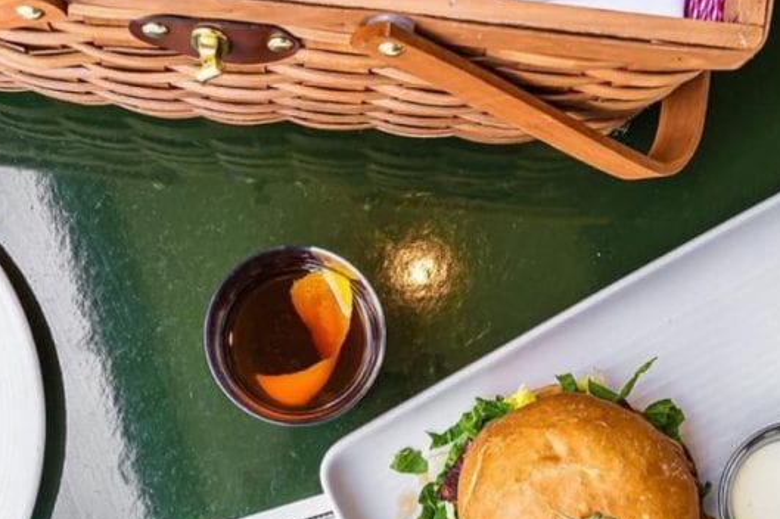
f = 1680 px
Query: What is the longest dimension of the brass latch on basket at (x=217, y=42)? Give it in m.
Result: 0.069
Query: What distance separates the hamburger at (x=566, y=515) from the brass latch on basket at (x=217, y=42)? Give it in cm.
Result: 24.9
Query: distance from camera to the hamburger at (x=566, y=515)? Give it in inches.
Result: 28.8
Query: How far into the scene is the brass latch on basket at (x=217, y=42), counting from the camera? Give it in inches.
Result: 26.0
